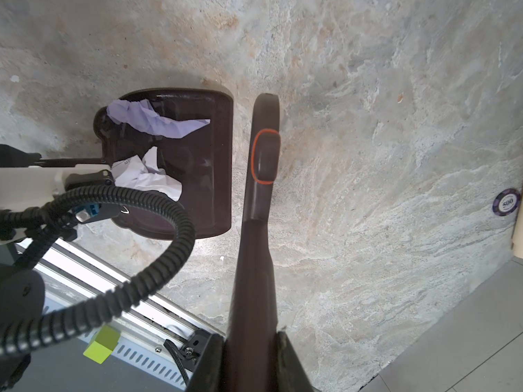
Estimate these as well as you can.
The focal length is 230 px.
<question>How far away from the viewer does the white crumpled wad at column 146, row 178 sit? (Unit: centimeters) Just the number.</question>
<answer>25.9</answer>
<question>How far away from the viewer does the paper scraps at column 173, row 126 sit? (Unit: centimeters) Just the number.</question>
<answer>25.7</answer>
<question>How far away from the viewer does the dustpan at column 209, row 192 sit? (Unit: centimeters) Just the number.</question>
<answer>29.3</answer>
